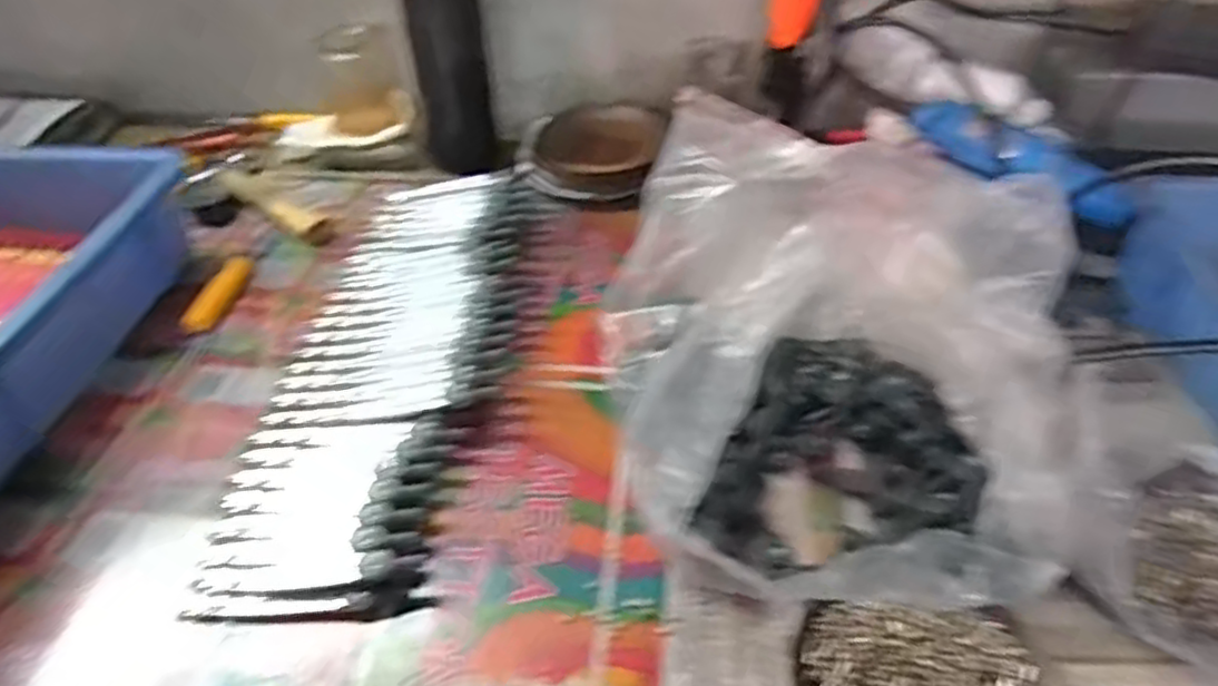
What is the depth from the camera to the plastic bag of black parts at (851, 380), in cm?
42.7
